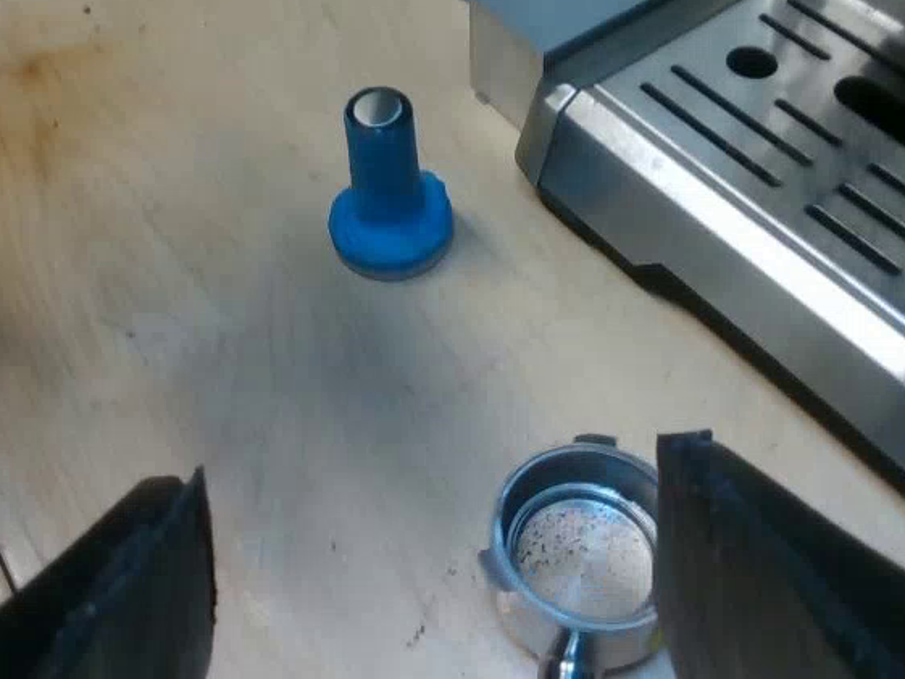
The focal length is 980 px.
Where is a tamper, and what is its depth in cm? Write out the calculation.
Pixel: (391, 195)
Edges: (390, 87), (390, 279)
Apparent size = 279 - 87 = 192 px
True size ≈ 7.6 cm
Distance from the camera = focal length * true size / apparent size = 980 * 7.6 / 192 = 38.8 cm
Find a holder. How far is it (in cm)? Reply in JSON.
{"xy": [579, 552], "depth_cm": 31.7}
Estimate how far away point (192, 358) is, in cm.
37.9
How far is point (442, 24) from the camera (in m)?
0.494
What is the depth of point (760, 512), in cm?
9.7
